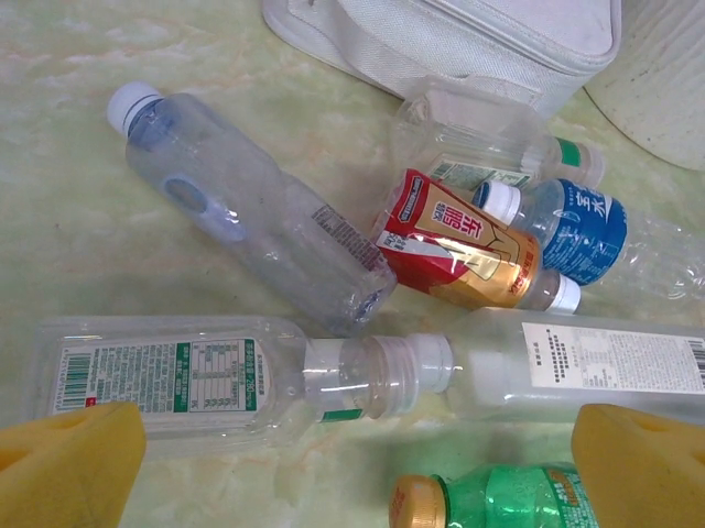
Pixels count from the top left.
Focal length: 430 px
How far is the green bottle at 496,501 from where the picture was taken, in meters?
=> 0.193 m
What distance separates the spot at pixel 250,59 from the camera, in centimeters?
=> 32.2 cm
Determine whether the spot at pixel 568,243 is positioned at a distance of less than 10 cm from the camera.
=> no
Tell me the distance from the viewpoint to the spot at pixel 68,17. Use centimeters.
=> 29.2 cm
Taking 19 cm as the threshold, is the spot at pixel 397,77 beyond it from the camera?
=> yes
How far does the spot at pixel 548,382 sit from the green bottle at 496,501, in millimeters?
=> 61 mm
